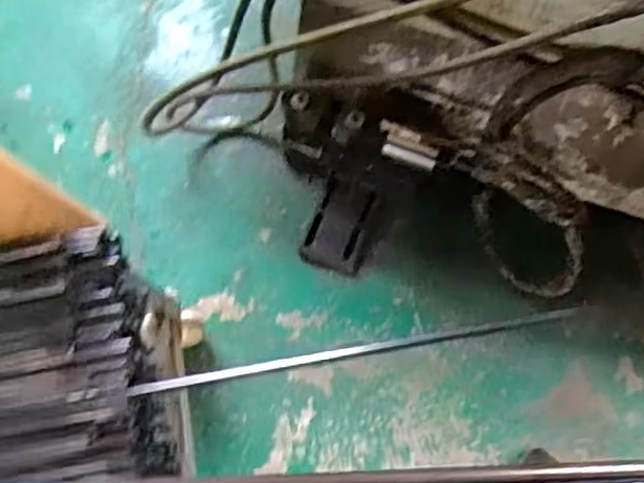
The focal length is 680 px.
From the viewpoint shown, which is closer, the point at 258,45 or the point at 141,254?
the point at 258,45

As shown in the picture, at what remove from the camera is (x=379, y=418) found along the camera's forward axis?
138.2 cm

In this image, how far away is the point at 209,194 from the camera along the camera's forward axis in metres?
1.531

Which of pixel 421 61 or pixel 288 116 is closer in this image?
pixel 421 61

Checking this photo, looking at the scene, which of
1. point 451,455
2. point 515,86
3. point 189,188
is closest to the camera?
point 515,86

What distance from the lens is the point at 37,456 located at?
666 millimetres

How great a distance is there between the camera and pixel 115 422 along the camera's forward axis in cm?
69.4

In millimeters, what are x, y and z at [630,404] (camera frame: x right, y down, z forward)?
(627, 330, 1366)

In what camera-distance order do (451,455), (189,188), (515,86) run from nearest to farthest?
(515,86) → (451,455) → (189,188)

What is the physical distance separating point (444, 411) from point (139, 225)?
2.549 ft

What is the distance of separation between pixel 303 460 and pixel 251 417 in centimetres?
13.3

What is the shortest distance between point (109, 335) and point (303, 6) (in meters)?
0.814

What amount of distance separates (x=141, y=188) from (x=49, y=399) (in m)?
0.914

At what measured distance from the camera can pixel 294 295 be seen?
1.474m

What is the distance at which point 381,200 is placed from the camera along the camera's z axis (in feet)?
4.797

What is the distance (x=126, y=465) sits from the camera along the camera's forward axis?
687 mm

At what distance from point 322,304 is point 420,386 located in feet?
0.881

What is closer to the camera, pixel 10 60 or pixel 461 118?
pixel 461 118

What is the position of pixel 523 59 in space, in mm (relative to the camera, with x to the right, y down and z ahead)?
(364, -331, 1213)

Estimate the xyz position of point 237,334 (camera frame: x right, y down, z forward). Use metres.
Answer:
(-0.180, 0.197, 1.451)

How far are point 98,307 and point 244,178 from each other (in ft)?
2.753

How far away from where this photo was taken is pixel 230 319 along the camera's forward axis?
1457 mm

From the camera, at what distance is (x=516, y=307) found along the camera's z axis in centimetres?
142.8
